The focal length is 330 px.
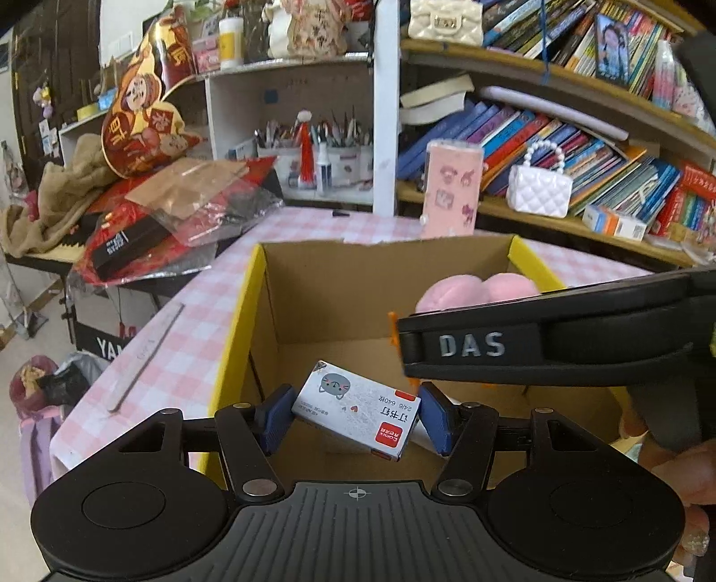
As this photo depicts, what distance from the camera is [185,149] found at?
25.95 inches

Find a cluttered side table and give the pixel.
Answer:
(49, 267)

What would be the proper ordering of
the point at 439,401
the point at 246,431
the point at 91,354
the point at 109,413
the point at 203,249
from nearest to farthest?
1. the point at 246,431
2. the point at 439,401
3. the point at 109,413
4. the point at 203,249
5. the point at 91,354

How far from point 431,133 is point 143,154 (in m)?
0.652

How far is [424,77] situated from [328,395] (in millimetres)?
654

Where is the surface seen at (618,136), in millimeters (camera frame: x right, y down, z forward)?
(504, -336, 437)

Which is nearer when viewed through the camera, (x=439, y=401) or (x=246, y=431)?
(x=246, y=431)

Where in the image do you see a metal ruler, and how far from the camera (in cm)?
(148,358), 31.1 cm

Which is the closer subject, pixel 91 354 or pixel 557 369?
pixel 557 369

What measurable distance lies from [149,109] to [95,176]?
0.803 feet

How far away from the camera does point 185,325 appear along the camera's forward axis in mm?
358

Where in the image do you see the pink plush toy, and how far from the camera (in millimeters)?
(475, 289), 151 millimeters

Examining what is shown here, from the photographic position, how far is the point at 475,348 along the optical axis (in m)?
0.080

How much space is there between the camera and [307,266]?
28.2 cm

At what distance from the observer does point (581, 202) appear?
0.541 metres

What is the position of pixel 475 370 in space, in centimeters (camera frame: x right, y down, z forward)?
(3.0, 1.6, 8.1)

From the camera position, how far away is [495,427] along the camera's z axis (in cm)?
8.7

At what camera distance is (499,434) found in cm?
9.0

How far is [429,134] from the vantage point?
574 mm

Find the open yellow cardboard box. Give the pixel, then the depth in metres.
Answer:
(237,340), 0.182 metres

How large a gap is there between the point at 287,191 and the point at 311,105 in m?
0.293
